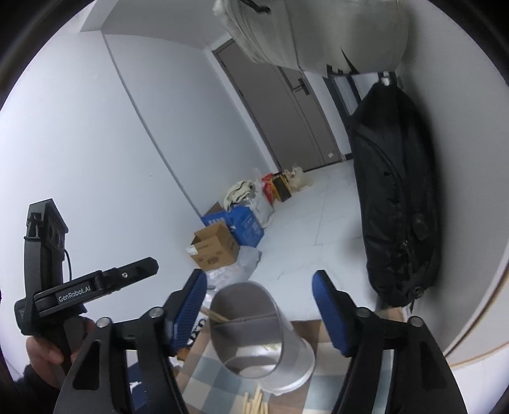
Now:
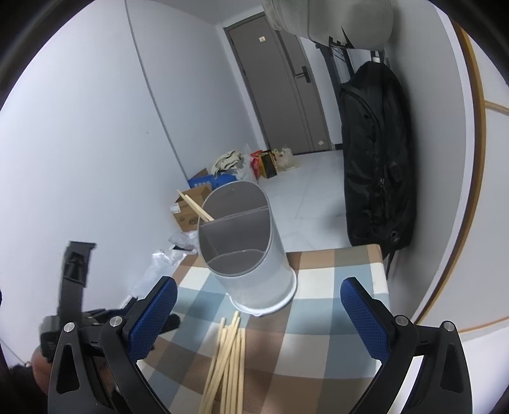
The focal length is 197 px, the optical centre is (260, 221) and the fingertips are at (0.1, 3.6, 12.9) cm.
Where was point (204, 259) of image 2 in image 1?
[219, 360]
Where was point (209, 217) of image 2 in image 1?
[220, 317]
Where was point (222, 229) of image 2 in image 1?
[234, 330]
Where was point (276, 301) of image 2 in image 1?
[295, 382]
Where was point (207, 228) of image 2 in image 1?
[220, 328]
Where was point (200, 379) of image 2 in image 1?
out of view
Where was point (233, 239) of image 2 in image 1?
[245, 336]
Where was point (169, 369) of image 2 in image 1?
out of view
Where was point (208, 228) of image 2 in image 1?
[220, 328]
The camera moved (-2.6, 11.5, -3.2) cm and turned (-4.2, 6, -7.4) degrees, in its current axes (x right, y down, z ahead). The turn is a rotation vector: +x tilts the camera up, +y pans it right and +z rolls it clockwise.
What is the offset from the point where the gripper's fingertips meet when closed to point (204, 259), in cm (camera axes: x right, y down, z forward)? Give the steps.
Same point in image 1: (219, 360)
Lens distortion: too large to triangulate
Depth by eye ≈ 25.7 cm
Right of the camera ≈ -7.7 cm
Down from the camera ≈ 5.1 cm
From the fingertips = (right, down, depth) - fingertips = (-7.7, 5.1, 25.7) - (0.1, 3.6, 12.9) = (-7.8, 1.5, 12.8) cm
Would the fingertips close on that exact spot? no
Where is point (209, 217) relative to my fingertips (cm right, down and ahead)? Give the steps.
Same point in image 1: (220, 317)
Lens distortion: too large to triangulate
Depth by eye ≈ 28.7 cm
Right of the camera ≈ -7.7 cm
Down from the camera ≈ -0.5 cm
From the fingertips = (right, down, depth) - fingertips = (-7.7, -0.5, 28.7) - (0.1, 3.6, 12.9) = (-7.8, -4.1, 15.8) cm
Would the fingertips close on that exact spot? no
